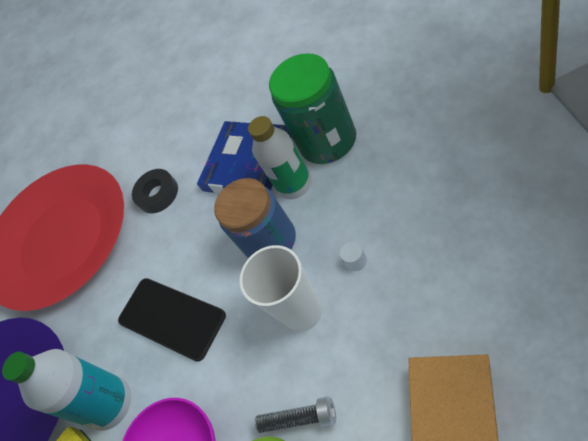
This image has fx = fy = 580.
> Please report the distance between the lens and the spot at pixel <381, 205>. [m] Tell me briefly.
Roughly 0.758 meters from the viewpoint.
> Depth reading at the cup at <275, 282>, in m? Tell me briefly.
0.693 meters or so.
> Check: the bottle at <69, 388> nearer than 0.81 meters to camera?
Yep.
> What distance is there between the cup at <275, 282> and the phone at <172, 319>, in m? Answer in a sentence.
It comes to 0.167 meters.
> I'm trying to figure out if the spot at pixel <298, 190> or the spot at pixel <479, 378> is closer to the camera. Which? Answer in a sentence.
That's the spot at pixel <479, 378>.
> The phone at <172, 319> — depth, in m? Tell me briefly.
About 0.767 meters from the camera.
